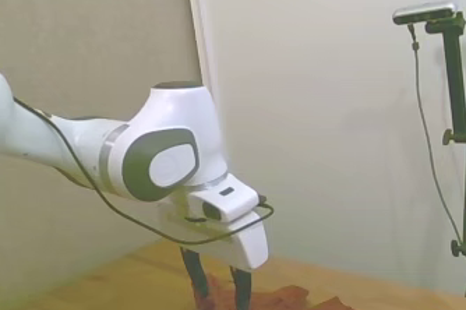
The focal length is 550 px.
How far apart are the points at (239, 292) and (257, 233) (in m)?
0.110
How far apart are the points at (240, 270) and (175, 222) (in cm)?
13.2
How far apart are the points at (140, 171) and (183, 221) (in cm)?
19.3
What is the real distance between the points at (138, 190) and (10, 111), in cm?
17.9
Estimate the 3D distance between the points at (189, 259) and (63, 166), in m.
0.252
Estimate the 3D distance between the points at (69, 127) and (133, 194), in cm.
13.2
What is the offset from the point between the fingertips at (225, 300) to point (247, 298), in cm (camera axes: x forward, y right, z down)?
-4.0, 3.5, -1.3
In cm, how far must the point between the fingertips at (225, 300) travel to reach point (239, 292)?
6.8
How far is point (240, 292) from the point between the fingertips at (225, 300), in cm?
6.9
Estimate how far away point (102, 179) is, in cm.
67.4
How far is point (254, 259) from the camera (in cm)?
73.1
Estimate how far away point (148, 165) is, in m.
0.639
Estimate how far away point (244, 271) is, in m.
0.781
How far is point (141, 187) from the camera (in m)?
0.645
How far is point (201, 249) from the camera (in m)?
0.802
